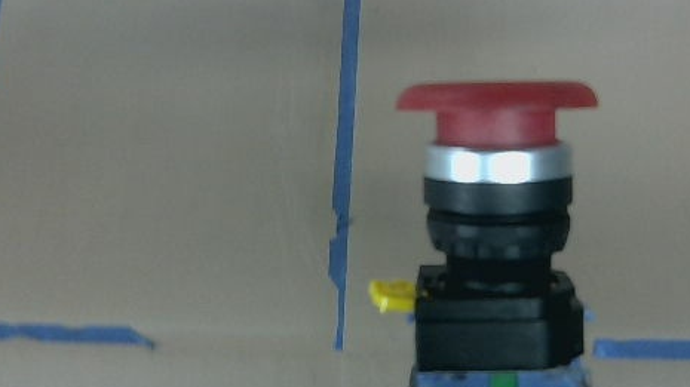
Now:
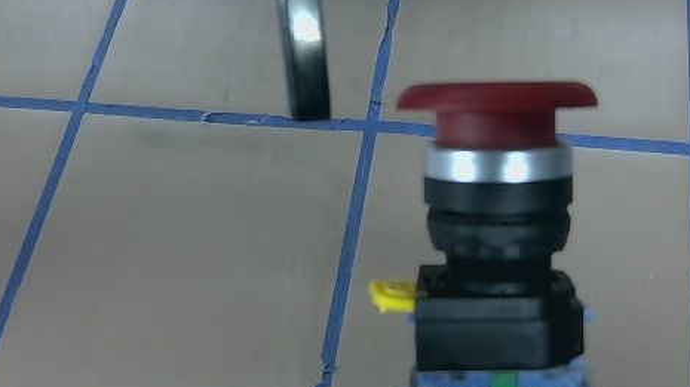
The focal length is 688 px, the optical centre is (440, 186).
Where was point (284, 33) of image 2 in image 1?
moved
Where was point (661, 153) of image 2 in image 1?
out of view
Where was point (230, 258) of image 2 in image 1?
[210, 108]
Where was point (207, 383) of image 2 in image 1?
[204, 251]
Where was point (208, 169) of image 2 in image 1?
[167, 7]
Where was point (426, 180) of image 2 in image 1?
moved
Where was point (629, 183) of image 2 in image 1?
out of view
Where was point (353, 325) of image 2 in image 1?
[365, 168]
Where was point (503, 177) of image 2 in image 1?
moved
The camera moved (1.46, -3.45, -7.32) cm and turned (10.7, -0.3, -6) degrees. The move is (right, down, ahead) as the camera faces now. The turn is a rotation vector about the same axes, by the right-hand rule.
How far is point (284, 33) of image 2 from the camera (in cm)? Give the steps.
Match in image 1: it moved, so can't triangulate
Depth by eye ≈ 12.7 cm
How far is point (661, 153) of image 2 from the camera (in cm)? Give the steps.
Match in image 1: out of view, so can't triangulate
Depth by eye ≈ 49.5 cm
